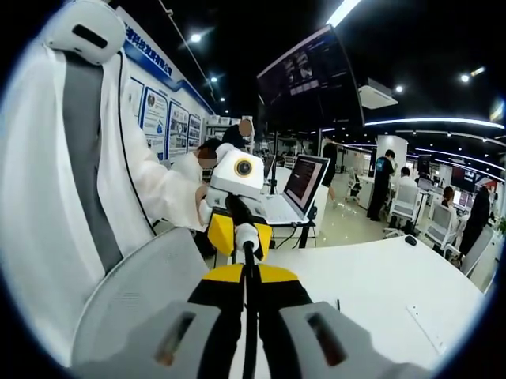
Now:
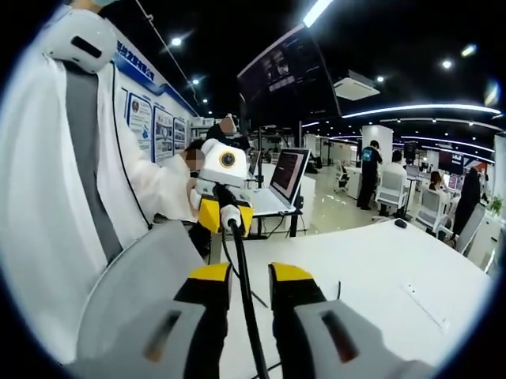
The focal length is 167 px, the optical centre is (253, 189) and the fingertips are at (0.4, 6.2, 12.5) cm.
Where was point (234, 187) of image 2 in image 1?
[249, 199]
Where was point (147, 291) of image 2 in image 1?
[149, 301]
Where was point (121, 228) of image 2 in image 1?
[122, 235]
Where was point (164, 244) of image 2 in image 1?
[169, 252]
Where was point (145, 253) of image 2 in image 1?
[148, 262]
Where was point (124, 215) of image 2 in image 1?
[125, 220]
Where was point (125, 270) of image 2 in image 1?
[126, 279]
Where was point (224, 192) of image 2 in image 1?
[238, 204]
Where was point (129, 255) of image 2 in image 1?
[130, 263]
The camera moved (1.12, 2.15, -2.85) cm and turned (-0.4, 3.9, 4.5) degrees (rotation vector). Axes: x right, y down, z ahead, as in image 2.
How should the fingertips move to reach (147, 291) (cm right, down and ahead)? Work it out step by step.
Match in image 1: (149, 301)
Lens distortion: too large to triangulate
Depth by eye ≈ 20.1 cm
Right of the camera ≈ -18.1 cm
Down from the camera ≈ 17.4 cm
From the fingertips = (right, down, depth) - fingertips = (-18.1, 17.4, 20.1) - (0.4, 6.2, 12.5) = (-18.5, 11.2, 7.6) cm
Between the fingers? no
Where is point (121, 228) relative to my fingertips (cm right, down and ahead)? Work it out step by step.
Match in image 1: (122, 235)
Lens distortion: too large to triangulate
Depth by eye ≈ 22.2 cm
Right of the camera ≈ -23.5 cm
Down from the camera ≈ 6.9 cm
From the fingertips = (right, down, depth) - fingertips = (-23.5, 6.9, 22.2) - (0.4, 6.2, 12.5) = (-23.9, 0.7, 9.7) cm
Between the fingers? no
